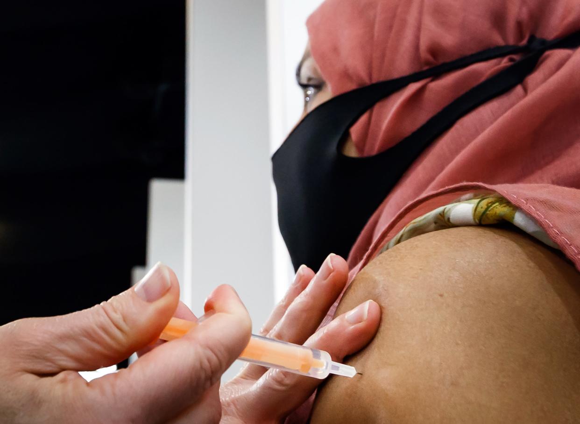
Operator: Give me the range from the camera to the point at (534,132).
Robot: 18.9 inches
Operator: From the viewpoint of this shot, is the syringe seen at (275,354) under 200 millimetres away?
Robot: nope
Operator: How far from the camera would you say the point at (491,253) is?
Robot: 15.1 inches
